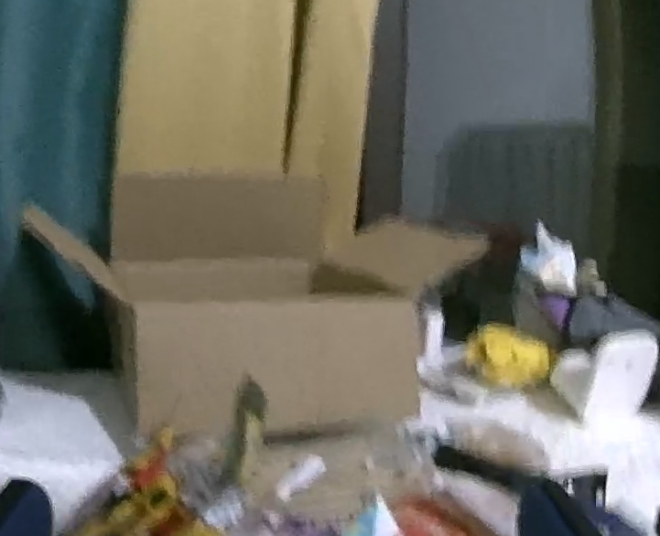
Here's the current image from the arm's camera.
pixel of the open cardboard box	(275, 348)
